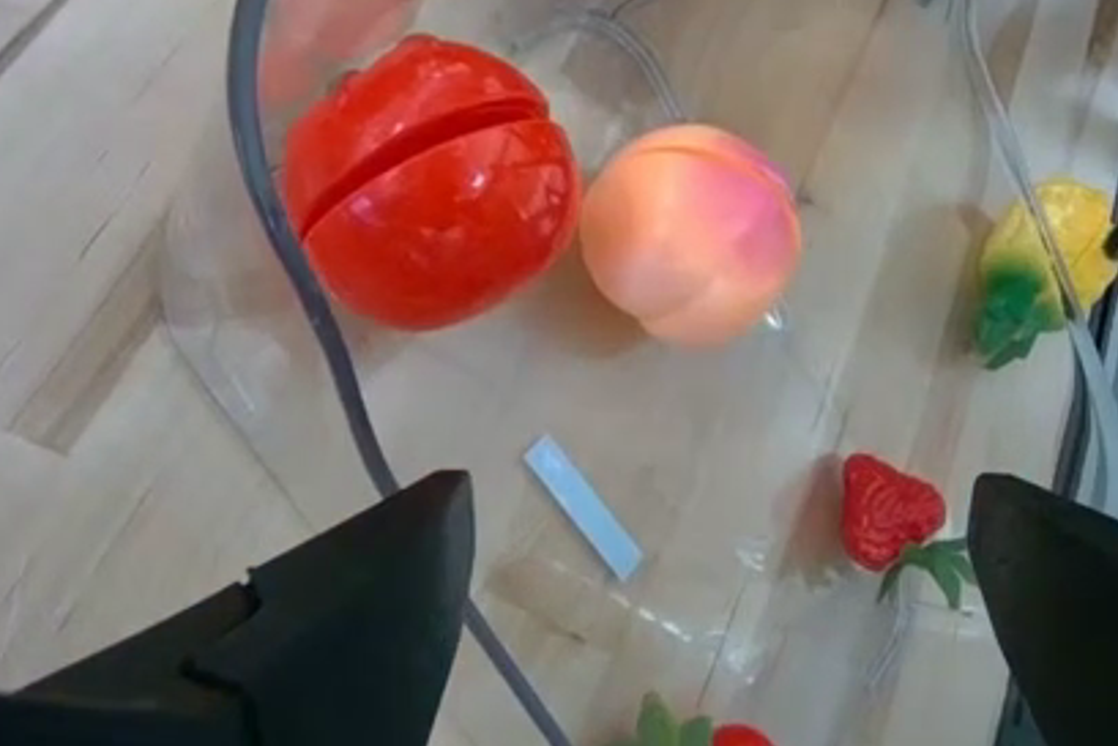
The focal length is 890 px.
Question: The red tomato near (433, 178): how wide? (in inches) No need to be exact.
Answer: I'd estimate 2in.

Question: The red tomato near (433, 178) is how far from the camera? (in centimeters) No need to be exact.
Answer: Depth: 15cm.

